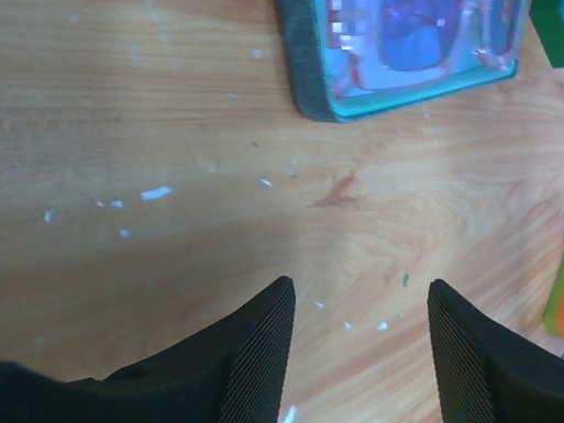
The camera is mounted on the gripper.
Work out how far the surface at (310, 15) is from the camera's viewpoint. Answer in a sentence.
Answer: The distance from the camera to the surface at (310, 15) is 146 mm.
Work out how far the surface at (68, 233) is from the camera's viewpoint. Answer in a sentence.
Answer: The distance from the camera to the surface at (68, 233) is 123 mm.
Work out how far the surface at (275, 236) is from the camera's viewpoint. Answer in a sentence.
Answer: The distance from the camera to the surface at (275, 236) is 166 mm.
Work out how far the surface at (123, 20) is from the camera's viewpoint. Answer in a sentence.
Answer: The distance from the camera to the surface at (123, 20) is 128 mm.
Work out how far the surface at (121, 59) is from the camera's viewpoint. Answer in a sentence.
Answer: The distance from the camera to the surface at (121, 59) is 128 mm.
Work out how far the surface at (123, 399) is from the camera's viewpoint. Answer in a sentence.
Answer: The distance from the camera to the surface at (123, 399) is 48 mm.
